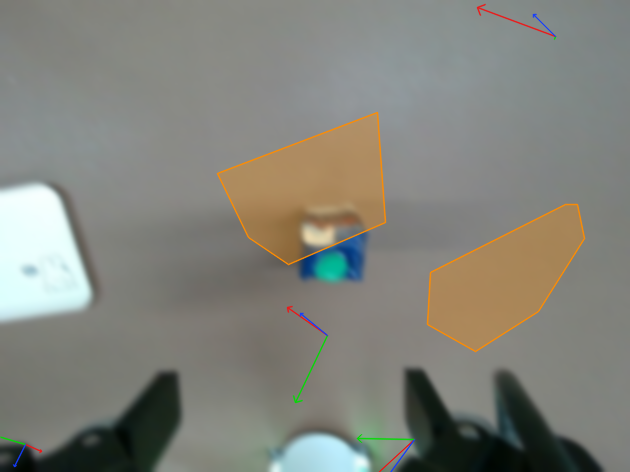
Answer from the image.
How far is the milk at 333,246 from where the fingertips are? About 0.248 m.
